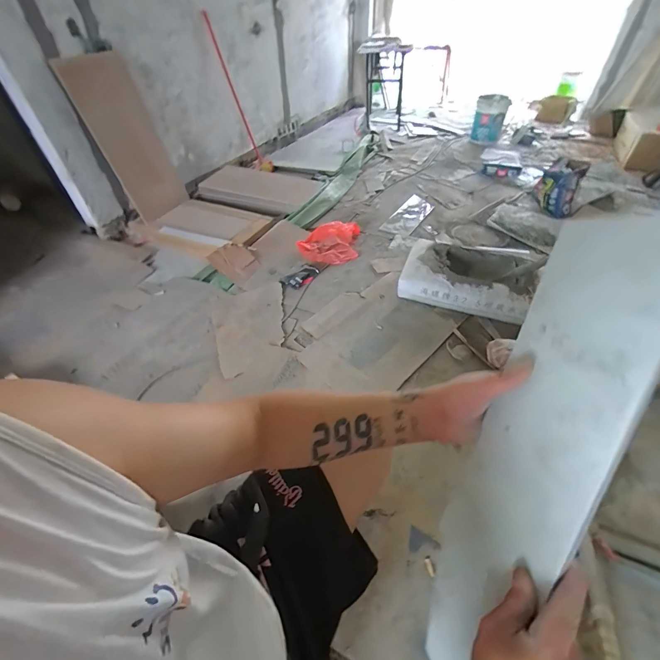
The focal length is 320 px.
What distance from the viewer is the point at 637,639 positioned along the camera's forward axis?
2.323 ft

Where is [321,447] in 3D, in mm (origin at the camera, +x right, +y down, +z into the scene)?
(-10, 142, 393)

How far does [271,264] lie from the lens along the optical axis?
1.75 metres

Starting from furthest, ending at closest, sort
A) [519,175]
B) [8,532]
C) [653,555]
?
[519,175]
[653,555]
[8,532]

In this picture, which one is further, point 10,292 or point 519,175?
point 519,175

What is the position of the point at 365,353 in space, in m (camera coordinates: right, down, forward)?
(0.149, 0.100, 1.359)

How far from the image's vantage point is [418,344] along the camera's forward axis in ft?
4.38

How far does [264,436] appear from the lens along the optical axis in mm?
378

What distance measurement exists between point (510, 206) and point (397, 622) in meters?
2.21

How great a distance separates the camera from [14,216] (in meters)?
1.86

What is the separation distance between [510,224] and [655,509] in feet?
5.16

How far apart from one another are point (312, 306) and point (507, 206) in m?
1.50

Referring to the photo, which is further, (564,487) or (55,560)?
(564,487)

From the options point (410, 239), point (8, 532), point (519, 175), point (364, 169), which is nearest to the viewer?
point (8, 532)

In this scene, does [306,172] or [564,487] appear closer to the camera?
[564,487]

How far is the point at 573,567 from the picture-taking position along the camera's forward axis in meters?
0.29

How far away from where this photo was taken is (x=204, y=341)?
1.38 meters

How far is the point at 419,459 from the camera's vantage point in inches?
39.62

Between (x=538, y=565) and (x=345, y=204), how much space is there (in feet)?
7.71

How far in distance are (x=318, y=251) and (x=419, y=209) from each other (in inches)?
33.78

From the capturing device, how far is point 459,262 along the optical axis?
1609mm

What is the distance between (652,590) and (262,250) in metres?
1.82

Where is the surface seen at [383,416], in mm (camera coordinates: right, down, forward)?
(65, 104, 389)
